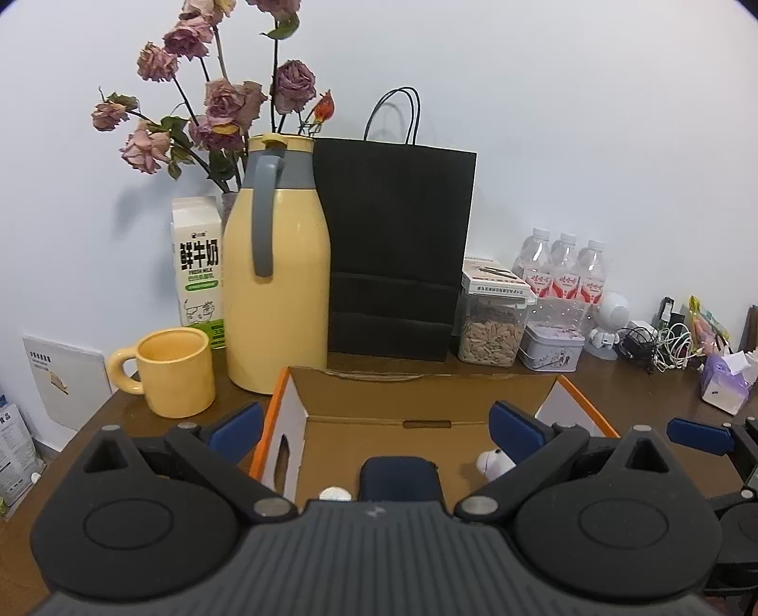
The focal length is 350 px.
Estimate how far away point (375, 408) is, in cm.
38.8
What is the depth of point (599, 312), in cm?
60.7
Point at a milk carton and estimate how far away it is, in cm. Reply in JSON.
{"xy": [195, 225], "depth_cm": 43.9}
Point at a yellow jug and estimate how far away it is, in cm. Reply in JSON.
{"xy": [277, 253], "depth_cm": 36.3}
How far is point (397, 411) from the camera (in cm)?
39.2
